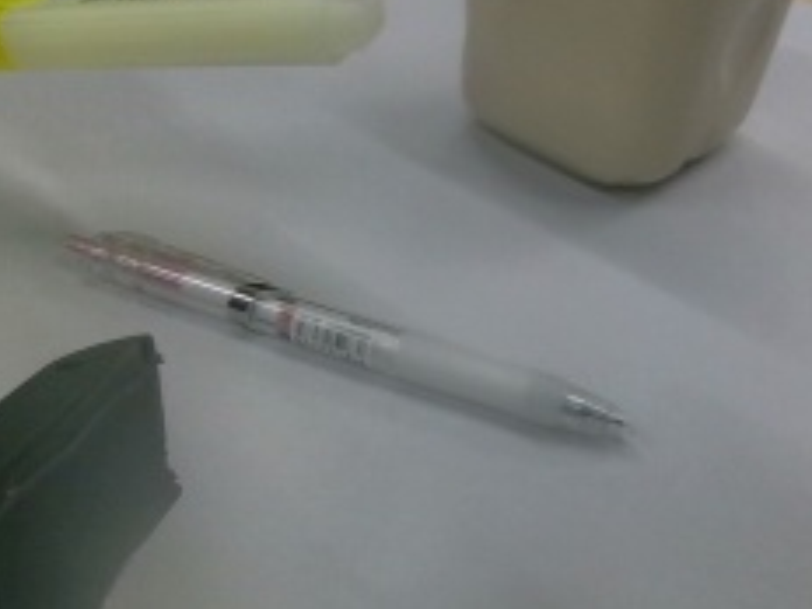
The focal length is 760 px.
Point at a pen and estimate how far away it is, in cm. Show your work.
Pixel: (127, 257)
Edge pixels: (69, 239), (625, 430)
Size in pixels = sqrt((625 - 69)^2 + (430 - 239)^2) = 588 px
Physical size ≈ 14.5 cm
Depth = focal length * physical size / size in pixels = 760 * 14.5 / 588 = 18.7 cm
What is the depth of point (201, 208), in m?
0.220
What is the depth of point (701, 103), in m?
0.218
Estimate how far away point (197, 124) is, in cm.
25.5
